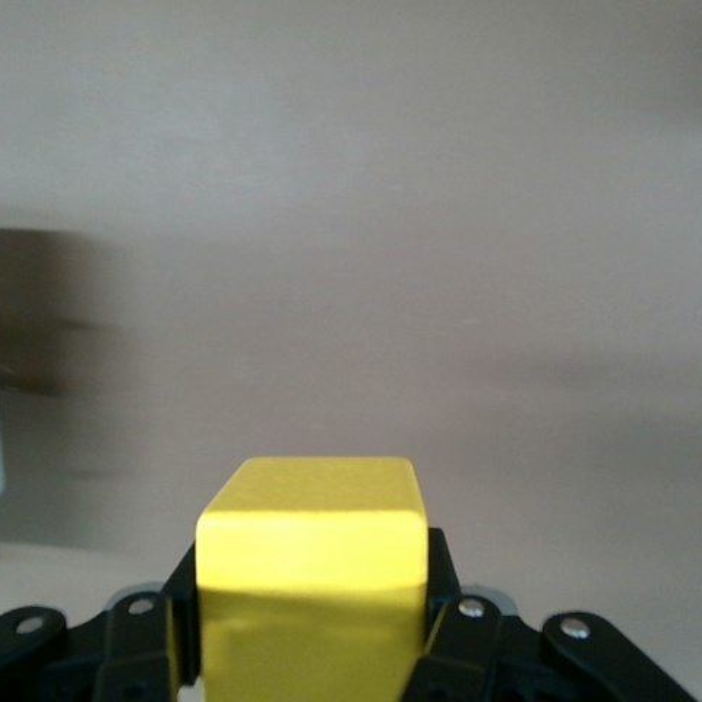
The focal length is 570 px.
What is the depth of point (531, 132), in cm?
50.5
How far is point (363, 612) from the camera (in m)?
0.121
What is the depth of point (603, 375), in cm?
54.6
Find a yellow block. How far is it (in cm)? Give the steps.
Location: (312, 544)
Edges: (198, 579), (426, 579)
Size in the image = 426 - 198 = 228 px
Physical size ≈ 4.9 cm
Depth = focal length × physical size / size in the image = 570 × 4.9 / 228 = 12.2 cm
